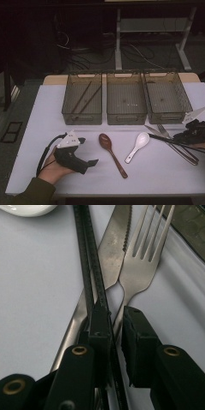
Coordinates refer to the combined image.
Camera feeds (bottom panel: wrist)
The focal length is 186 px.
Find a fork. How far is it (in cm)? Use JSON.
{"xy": [144, 259], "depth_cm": 12.9}
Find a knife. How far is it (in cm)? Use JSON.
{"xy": [112, 247], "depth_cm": 13.5}
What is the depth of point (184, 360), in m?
0.062
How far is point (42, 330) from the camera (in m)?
0.124
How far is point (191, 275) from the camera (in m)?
0.127
